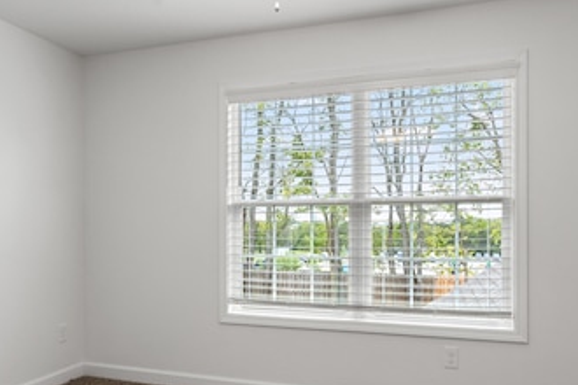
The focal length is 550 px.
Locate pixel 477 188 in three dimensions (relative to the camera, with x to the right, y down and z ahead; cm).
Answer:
(112, -2, 335)

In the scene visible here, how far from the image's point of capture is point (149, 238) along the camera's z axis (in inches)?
155

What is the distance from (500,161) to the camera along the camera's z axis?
10.9 feet

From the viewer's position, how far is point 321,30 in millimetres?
3647

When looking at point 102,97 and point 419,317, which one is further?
point 102,97

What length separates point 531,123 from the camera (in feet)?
10.6

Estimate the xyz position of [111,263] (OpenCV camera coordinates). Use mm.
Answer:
(-1335, 537, 4040)

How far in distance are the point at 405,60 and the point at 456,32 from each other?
320mm

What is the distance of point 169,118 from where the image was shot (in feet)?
12.9

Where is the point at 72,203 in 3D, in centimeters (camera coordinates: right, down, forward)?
(-162, 9, 404)

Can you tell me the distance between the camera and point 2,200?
3426 mm

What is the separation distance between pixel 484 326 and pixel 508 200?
2.47ft

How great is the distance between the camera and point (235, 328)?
12.1ft

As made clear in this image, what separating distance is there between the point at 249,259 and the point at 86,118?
1679mm

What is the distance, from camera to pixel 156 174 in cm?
395

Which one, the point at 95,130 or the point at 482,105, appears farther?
the point at 95,130

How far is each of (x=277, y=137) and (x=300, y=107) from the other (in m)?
0.25

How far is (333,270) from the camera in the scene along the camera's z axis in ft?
11.9

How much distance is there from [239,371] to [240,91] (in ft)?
6.28

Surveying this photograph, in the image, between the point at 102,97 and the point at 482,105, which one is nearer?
the point at 482,105

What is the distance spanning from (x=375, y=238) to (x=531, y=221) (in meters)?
0.90
